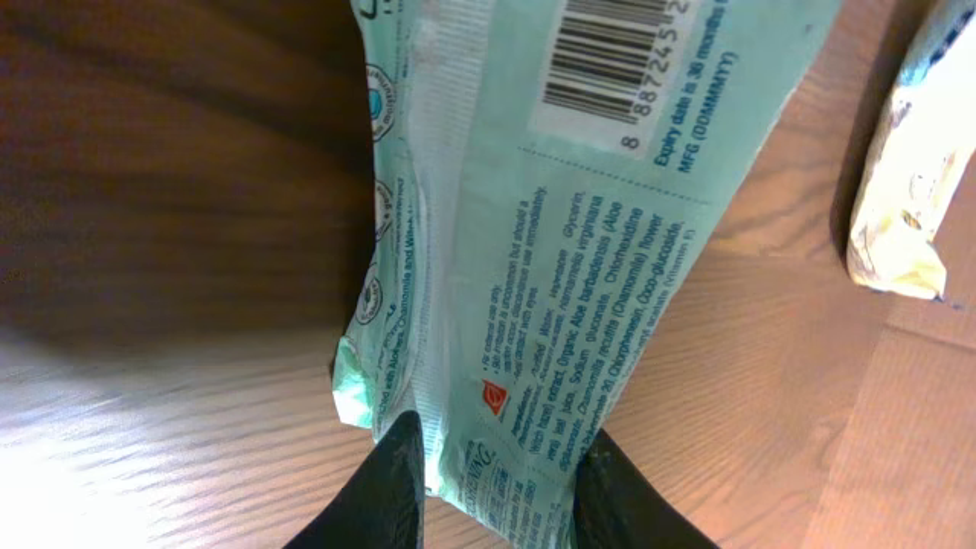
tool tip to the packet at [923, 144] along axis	22.4 cm
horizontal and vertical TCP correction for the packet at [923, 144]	right 25.7 cm / up 2.0 cm
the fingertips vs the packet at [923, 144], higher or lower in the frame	lower
